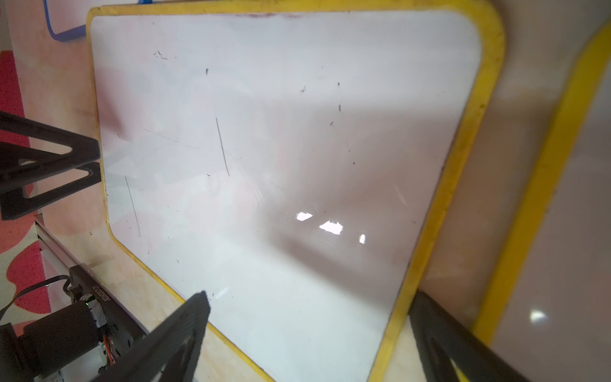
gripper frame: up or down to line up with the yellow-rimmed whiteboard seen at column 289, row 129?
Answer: up
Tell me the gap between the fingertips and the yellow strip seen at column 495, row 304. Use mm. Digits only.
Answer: 76
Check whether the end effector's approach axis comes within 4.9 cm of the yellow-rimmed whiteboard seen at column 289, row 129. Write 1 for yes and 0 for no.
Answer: 0
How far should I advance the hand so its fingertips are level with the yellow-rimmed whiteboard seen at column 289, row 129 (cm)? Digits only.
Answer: 5.1
